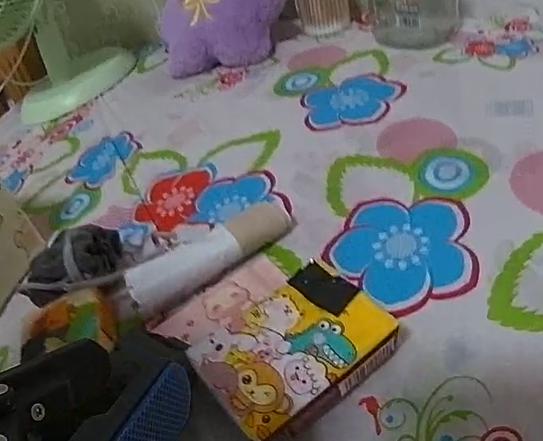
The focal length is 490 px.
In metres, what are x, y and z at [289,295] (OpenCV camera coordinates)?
(0.007, 0.031, 0.206)

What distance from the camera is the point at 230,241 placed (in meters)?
0.262

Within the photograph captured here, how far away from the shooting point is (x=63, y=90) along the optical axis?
560 mm

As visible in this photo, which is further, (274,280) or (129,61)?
(129,61)

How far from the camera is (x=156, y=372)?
10.5 centimetres

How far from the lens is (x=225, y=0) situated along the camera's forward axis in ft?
1.519

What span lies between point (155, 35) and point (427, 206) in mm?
533

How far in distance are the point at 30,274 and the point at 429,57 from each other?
0.364m

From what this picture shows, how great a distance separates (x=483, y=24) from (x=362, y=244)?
0.333 m

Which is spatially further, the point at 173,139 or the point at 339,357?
the point at 173,139

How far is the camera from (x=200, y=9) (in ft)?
1.548

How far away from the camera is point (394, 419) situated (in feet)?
0.583

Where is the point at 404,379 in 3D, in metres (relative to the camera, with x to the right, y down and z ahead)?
(0.052, 0.066, 0.189)

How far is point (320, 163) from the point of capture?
1.055 feet

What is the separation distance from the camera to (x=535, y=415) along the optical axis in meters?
0.157

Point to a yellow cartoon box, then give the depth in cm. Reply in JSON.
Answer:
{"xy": [301, 355], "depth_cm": 18.3}

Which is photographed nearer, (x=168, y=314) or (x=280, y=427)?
(x=280, y=427)

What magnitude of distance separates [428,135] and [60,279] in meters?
0.250
